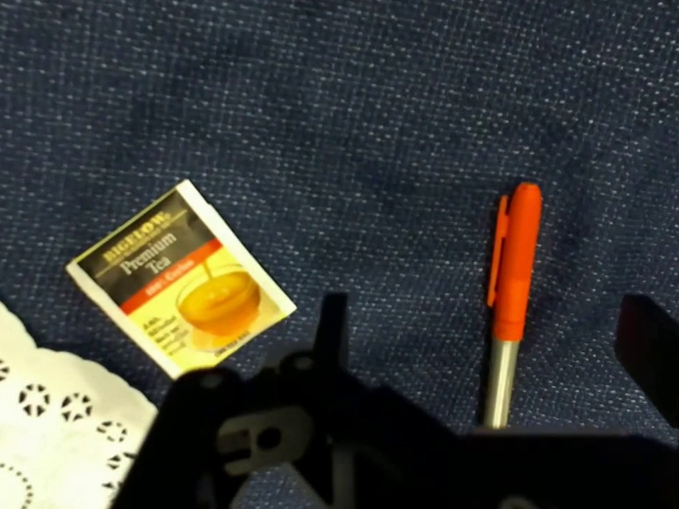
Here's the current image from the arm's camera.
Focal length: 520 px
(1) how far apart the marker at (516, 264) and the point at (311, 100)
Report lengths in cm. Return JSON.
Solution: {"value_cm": 9.9}
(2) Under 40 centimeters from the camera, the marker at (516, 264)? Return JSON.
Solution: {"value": true}
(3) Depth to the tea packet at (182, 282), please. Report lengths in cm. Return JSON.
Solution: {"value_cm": 19.8}
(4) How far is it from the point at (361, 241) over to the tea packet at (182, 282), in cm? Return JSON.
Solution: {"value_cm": 6.8}
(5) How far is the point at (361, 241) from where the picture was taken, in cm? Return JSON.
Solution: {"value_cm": 19.9}
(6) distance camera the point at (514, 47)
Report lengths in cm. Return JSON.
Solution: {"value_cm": 18.1}
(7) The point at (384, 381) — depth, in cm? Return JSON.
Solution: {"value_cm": 21.6}
